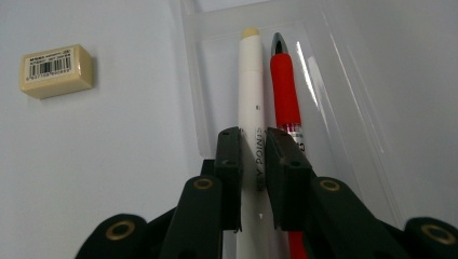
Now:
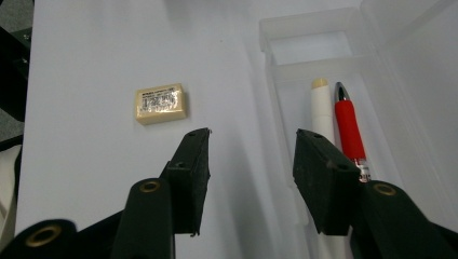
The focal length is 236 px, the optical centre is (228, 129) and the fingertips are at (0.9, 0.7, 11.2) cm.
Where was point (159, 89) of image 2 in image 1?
[51, 52]
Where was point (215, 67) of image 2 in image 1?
[130, 24]
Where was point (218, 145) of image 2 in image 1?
[129, 117]
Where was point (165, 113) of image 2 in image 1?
[60, 82]
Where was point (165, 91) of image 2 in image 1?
[59, 54]
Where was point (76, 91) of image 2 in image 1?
out of view
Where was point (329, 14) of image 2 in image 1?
out of view
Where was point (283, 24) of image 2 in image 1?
out of view
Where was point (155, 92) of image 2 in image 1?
[46, 56]
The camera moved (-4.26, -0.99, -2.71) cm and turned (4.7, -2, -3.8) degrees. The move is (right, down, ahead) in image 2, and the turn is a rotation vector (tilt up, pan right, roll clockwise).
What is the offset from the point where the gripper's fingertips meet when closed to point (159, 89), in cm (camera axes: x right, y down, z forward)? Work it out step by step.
In image 1: (51, 52)
Lens distortion: small
Corrected for the turn = (51, 52) rotated by (-4.7, 2, 3.8) degrees = (72, 64)
Shift in x = 72 - 159 = -87 px
Pixels from centre = 72 - 228 = -156 px
Depth = (focal length · move right - pixels from centre · move ahead) / shift = (236 · (-4.26) - (-156) · (-2.71)) / (-87) = (-1005.36 - 422.76) / (-87) = -1428.12 / (-87) = 16.4 cm
Right of the camera = (x - centre x) · depth / focal length = (159 - 228) · 16.4 / 236 = -4.8 cm
Down from the camera = (y - centre y) · depth / focal length = (89 - 129) · 16.4 / 236 = -2.8 cm
Offset = (right, down, depth) - fingertips = (-4.8, -2.8, 16.4) - (0.9, 0.7, 11.2) = (-5.7, -3.5, 5.2) cm
Would the fingertips close on that exact spot? no
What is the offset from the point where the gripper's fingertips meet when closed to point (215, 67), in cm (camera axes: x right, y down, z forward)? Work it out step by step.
In image 1: (130, 24)
Lens distortion: small
Corrected for the turn = (130, 24) rotated by (-4.7, 2, 3.8) degrees = (149, 42)
Shift in x = 149 - 215 = -66 px
Pixels from centre = 149 - 228 = -79 px
Depth = (focal length · move right - pixels from centre · move ahead) / shift = (236 · (-4.26) - (-79) · (-2.71)) / (-66) = (-1005.36 - 214.09) / (-66) = -1219.45 / (-66) = 18.5 cm
Right of the camera = (x - centre x) · depth / focal length = (215 - 228) · 18.5 / 236 = -1.0 cm
Down from the camera = (y - centre y) · depth / focal length = (67 - 129) · 18.5 / 236 = -4.9 cm
Offset = (right, down, depth) - fingertips = (-1.0, -4.9, 18.5) - (0.9, 0.7, 11.2) = (-1.9, -5.6, 7.3) cm
Would the fingertips close on that exact spot? no
